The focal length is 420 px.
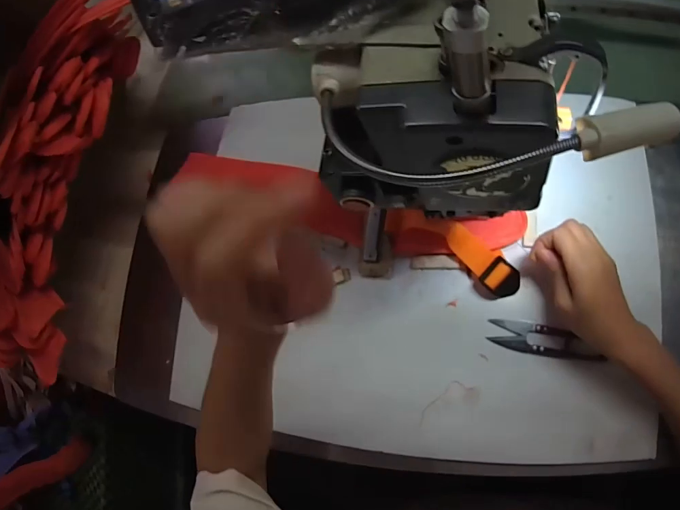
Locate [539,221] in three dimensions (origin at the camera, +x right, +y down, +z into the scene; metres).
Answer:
(0.198, -0.033, 0.385)

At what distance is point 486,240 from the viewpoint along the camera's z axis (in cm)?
38.4

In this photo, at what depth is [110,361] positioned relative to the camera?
518 mm

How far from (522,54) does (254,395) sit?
10.77 inches

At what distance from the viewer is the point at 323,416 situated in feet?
1.314

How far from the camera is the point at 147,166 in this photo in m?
0.590

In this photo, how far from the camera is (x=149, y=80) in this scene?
673 millimetres

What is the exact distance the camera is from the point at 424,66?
20.9cm

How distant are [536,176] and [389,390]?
25.1 cm

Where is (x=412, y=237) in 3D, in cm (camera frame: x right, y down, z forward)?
(7.2, -1.8, 41.2)

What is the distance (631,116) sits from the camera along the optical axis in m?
0.165

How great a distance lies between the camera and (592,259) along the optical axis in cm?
29.4

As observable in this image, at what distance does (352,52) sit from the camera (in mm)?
232

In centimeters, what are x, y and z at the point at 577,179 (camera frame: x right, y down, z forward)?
(24.3, -7.8, 37.7)
